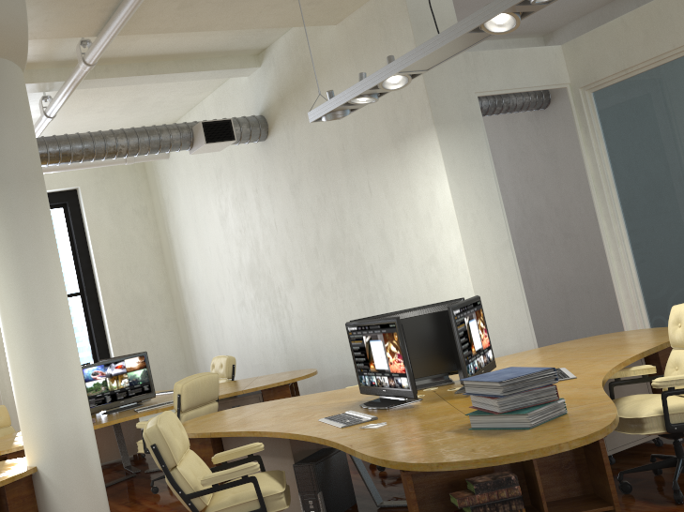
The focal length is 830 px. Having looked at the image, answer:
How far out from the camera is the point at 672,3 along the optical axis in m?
7.60

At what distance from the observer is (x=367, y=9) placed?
8.06m

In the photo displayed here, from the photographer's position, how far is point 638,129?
8149 mm

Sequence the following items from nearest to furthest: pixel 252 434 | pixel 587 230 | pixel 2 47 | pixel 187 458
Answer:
pixel 187 458, pixel 252 434, pixel 2 47, pixel 587 230

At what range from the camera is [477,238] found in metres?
7.63

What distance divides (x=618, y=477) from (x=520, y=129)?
854 centimetres

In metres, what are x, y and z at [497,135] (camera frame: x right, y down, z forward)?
(2.37, -1.88, 13.46)

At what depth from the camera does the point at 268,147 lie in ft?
32.8

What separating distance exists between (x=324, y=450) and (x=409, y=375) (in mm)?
1272

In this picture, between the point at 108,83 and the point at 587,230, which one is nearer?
the point at 108,83

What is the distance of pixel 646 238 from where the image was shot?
8.27 meters

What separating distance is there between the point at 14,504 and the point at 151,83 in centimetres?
536

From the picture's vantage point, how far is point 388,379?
539 cm

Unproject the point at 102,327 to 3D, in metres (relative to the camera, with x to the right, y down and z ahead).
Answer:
(-3.77, 1.14, 12.76)

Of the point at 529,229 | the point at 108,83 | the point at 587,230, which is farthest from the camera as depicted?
the point at 529,229

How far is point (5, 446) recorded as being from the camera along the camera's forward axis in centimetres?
730

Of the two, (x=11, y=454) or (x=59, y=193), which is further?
(x=59, y=193)

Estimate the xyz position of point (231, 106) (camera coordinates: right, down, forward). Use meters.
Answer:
(-1.42, -1.92, 10.59)

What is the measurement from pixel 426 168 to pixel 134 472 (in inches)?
179

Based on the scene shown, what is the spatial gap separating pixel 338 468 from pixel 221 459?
1.09 meters

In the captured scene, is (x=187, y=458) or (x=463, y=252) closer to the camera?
(x=187, y=458)

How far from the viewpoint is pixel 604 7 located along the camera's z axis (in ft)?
38.0

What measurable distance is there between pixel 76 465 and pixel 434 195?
393cm
